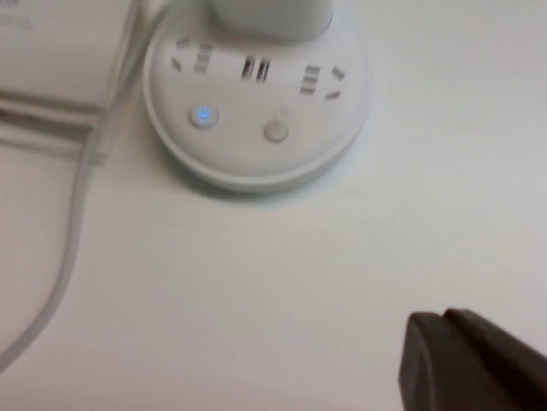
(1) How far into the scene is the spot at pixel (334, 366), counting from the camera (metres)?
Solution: 0.290
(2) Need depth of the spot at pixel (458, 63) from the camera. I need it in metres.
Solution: 0.327
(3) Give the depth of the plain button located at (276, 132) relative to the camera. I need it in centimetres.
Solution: 28.8
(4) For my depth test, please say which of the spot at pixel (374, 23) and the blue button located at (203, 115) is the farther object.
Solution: spot at pixel (374, 23)
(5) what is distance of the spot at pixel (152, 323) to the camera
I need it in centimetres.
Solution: 30.0
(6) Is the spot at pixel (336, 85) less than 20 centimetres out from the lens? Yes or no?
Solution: No
